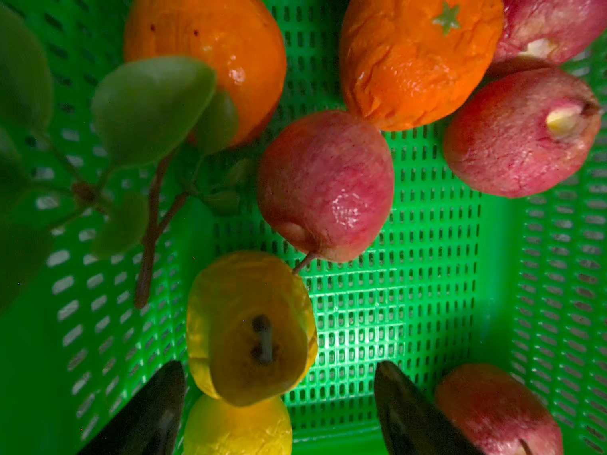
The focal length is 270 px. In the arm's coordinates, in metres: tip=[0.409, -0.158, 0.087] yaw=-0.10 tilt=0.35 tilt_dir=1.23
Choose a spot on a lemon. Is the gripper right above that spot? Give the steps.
Lemon: pixel (238, 441)
Going straight down, the gripper lands at: (268, 300)
Gap right in the picture ≈ -0.016 m
Gap up in the picture ≈ -0.047 m
Picture right, in the arm's axes = (cos(yaw), sin(yaw)) = (cos(-0.10), sin(-0.10)) = (0.995, -0.100)
Picture up, in the arm's axes = (-sin(yaw), cos(yaw)) = (0.100, 0.995)
Move = gap right × picture right + gap up × picture up = -0.016 × (0.995, -0.100) + (-0.047) × (0.100, 0.995) = (-0.021, -0.045) m
Target = tip + move = (0.409, -0.158) + (-0.021, -0.045) = (0.388, -0.203) m
Length of the move = √((-0.021)² + (-0.045)²) = 0.050 m
Lined up (within 0.02 m)? 0.050 ≥ 0.02, so no
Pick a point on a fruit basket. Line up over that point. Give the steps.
Fruit basket: pixel (532, 284)
Going straight down, the gripper lands at: (268, 300)
Gap right in the picture ≈ 0.159 m
Gap up in the picture ≈ 0.009 m
Picture right, in the arm's axes = (cos(yaw), sin(yaw)) = (cos(-0.10), sin(-0.10)) = (0.995, -0.100)
Picture up, in the arm's axes = (-sin(yaw), cos(yaw)) = (0.100, 0.995)
Move = gap right × picture right + gap up × picture up = 0.159 × (0.995, -0.100) + 0.009 × (0.100, 0.995) = (0.159, -0.007) m
Target = tip + move = (0.409, -0.158) + (0.159, -0.007) = (0.568, -0.165) m
Length of the move = √(0.159² + (-0.007)²) = 0.159 m
Lined up already (within 0.02 m)? 0.159 ≥ 0.02, so no
